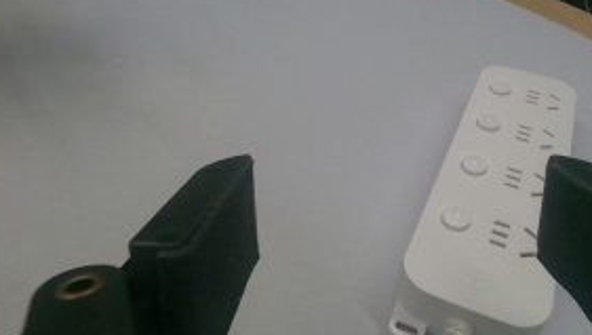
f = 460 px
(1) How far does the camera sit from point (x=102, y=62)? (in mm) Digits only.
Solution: 382
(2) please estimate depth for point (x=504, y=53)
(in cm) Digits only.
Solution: 38.6
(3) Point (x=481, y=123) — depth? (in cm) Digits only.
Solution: 26.6
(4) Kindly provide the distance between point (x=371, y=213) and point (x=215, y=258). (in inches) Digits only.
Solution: 7.7
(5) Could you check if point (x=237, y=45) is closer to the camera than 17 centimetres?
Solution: No
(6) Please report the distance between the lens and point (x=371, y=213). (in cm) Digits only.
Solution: 26.2
